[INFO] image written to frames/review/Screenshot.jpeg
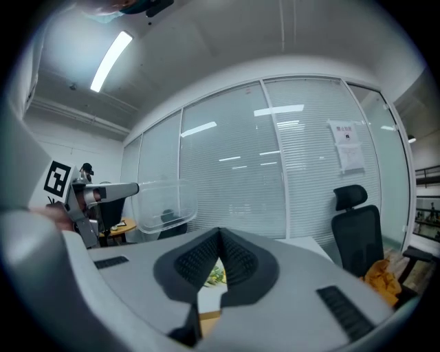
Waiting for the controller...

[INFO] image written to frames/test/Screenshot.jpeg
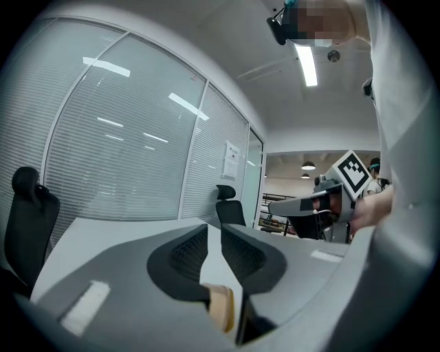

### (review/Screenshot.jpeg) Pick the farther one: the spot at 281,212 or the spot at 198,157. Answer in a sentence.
The more distant is the spot at 198,157.

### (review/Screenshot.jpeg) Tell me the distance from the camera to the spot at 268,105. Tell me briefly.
867 mm, roughly.

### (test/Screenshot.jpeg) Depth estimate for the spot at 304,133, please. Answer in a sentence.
It's 2247 mm away.

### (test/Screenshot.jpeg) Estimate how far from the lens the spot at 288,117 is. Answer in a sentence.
Its depth is about 2527 mm.

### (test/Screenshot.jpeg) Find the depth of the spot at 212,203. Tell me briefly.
Close to 1201 mm.

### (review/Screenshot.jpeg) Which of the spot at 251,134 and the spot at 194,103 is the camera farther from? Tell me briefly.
The spot at 194,103, I'd say.

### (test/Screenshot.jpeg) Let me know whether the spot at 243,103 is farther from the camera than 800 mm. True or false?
true

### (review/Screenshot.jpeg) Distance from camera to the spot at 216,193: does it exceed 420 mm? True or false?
true

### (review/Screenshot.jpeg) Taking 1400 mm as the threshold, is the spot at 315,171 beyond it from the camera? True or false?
false

